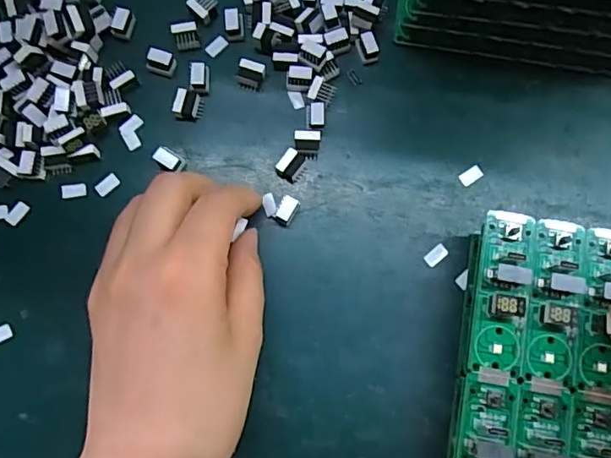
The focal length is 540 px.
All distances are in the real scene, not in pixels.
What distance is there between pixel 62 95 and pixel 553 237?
0.23 meters

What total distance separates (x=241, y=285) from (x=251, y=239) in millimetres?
30

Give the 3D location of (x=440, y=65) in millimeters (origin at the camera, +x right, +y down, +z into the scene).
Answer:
(70, -85, 276)

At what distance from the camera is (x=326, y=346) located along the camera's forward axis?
25.0cm

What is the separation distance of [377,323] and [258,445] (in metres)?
0.08

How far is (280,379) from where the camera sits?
246mm

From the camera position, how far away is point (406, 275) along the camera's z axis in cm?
25.8

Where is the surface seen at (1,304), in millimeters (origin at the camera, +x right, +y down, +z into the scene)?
(-142, 35, 255)

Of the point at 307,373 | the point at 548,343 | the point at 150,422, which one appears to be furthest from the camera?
the point at 307,373

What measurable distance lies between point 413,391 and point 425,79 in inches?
6.09

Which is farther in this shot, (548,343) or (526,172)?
(526,172)

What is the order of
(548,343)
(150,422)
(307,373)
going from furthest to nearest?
(307,373) > (548,343) > (150,422)

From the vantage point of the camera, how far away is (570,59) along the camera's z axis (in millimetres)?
268

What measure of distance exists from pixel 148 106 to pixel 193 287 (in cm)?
12.5

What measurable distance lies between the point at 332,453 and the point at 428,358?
0.06m

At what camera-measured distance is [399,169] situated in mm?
267

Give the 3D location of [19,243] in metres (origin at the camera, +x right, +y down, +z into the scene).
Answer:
(-0.138, 0.007, 0.261)

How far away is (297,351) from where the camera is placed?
0.817 ft

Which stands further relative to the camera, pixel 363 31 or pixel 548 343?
pixel 363 31

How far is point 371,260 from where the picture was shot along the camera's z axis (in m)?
0.26

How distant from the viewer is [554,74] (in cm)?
27.5

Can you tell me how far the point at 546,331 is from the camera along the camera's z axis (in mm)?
224

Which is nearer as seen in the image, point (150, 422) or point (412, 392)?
point (150, 422)
